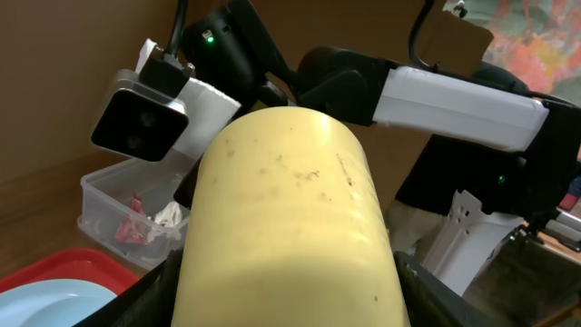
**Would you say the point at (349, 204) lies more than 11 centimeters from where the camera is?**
no

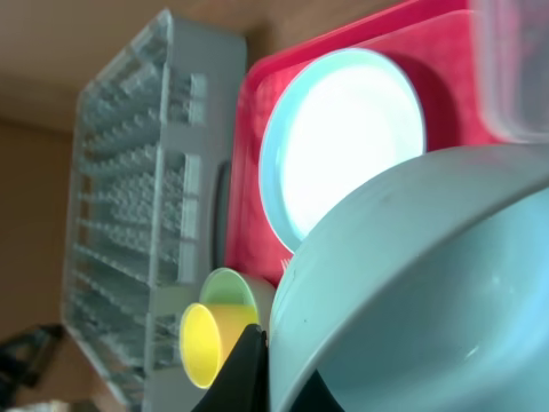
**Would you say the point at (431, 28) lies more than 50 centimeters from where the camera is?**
no

